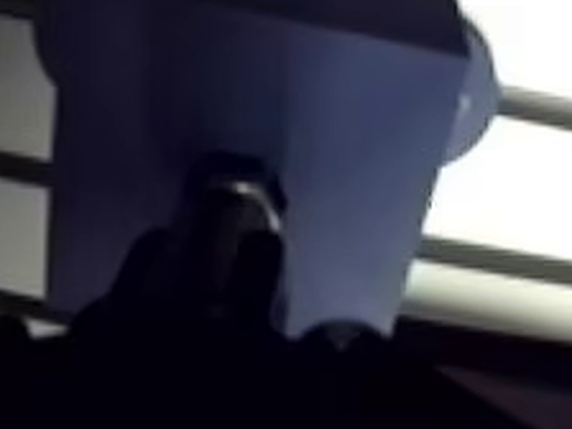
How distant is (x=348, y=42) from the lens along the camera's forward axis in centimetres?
17.2

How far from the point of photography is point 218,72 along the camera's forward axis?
0.580 feet

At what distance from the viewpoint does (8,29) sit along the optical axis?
0.250 m

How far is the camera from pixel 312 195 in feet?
0.621

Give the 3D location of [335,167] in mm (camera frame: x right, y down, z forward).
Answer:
(9, -9, 186)

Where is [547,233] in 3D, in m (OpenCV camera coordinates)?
(0.074, 0.006, 0.272)

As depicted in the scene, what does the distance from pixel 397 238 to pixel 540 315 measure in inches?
4.46

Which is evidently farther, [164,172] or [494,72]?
[494,72]

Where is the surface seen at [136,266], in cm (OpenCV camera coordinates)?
(-2.3, 0.8, 15.3)

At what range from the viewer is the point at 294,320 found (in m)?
0.205

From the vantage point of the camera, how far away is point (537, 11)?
0.237 m

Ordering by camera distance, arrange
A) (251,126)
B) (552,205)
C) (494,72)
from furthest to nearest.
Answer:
(552,205)
(494,72)
(251,126)

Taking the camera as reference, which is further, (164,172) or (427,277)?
(427,277)

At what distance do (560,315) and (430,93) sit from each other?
0.449ft

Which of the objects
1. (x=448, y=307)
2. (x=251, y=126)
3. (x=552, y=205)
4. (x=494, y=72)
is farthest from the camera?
(x=448, y=307)

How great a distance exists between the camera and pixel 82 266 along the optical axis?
0.201 m

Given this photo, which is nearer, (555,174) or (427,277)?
(555,174)

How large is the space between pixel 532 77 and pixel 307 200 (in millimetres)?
89

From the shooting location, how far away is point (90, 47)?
17.5 cm

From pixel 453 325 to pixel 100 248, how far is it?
0.131 meters

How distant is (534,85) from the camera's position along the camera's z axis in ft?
0.813

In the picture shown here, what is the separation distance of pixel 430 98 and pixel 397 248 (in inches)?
1.33
